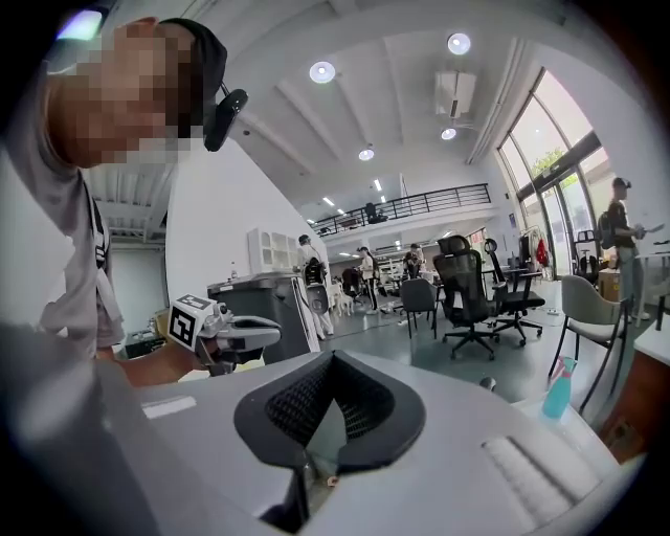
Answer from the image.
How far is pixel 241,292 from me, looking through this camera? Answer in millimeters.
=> Its depth is about 963 mm.
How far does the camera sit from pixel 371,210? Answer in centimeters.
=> Pixel 371,210 sits about 611.6 cm away.
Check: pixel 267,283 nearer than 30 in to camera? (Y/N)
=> N.
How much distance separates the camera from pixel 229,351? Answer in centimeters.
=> Maybe 22.8 cm.
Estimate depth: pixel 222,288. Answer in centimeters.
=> Depth: 93.4 cm.
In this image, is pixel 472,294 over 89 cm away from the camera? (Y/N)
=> Y.
